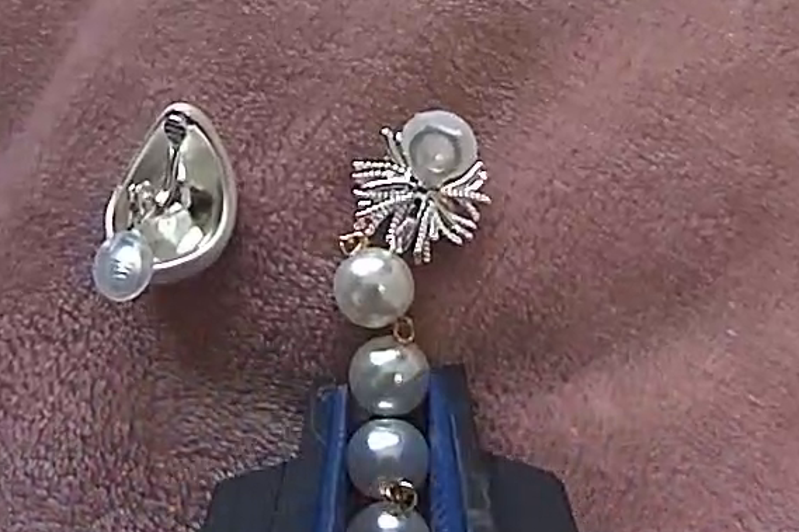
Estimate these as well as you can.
1. In standard image coordinates, where y grows downward, which of the long pearl drop earring at (388, 371) or the silver teardrop earring at (167, 211) has the smaller y value? Return JSON.
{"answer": "the silver teardrop earring"}
2. To crop this photo so the silver teardrop earring at (167, 211) is cut out but the long pearl drop earring at (388, 371) stays in, which side should be trimmed: right or left? Return JSON.
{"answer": "left"}
3. Someone behind the camera has a finger on the silver teardrop earring at (167, 211). Should I tell them to slide it right or left to reach the long pearl drop earring at (388, 371)? Return JSON.
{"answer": "right"}
4. Were the photo printed and hung upside down on a wall, which of the long pearl drop earring at (388, 371) or the silver teardrop earring at (167, 211) would be seen nearer the floor? Return JSON.
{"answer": "the silver teardrop earring"}
